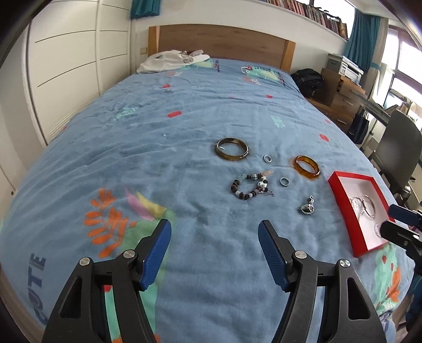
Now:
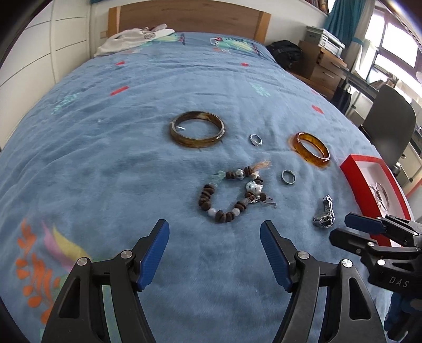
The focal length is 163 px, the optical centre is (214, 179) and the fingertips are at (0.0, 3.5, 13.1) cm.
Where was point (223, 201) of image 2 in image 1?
[244, 189]
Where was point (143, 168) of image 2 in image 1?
[201, 167]
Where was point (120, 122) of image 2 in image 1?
[181, 138]
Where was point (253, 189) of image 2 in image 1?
[261, 185]
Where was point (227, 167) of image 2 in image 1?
[248, 173]
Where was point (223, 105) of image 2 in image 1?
[248, 134]
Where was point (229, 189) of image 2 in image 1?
[247, 184]
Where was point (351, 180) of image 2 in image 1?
[334, 189]
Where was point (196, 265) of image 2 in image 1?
[226, 217]
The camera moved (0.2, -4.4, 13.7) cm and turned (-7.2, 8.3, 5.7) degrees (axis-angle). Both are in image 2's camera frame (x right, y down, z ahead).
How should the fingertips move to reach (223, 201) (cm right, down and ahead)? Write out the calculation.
Match in image 1: (244, 189)
Lens distortion: small
With the camera's turn undone = (244, 189) rotated by (7.2, -8.3, -5.7) degrees = (220, 167)
Parallax in y = 167 - 201 = -34 px
Pixels from centre = 167 - 179 = -12 px
Depth = (focal length × move down - pixels from centre × move ahead) / parallax = (163 × (-4.4) - (-12) × 13.7) / (-34) = (-717.2 - (-164.4)) / (-34) = -552.8 / (-34) = 16.3 cm
Right of the camera = (x - centre x) × depth / focal length = (223 - 214) × 16.3 / 163 = 0.9 cm
Down from the camera = (y - centre y) × depth / focal length = (201 - 179) × 16.3 / 163 = 2.2 cm
From the fingertips = (right, down, depth) - fingertips = (0.9, 2.2, 16.3) - (0.0, 3.5, 13.1) = (0.9, -1.3, 3.2) cm
Between the fingers? no
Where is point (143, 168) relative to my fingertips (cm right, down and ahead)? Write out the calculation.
Match in image 1: (201, 167)
Lens distortion: too large to triangulate
Depth by eye ≈ 16.3 cm
Right of the camera ≈ -7.7 cm
Down from the camera ≈ -1.2 cm
From the fingertips = (right, down, depth) - fingertips = (-7.7, -1.2, 16.3) - (0.0, 3.5, 13.1) = (-7.7, -4.7, 3.2) cm
Between the fingers? no
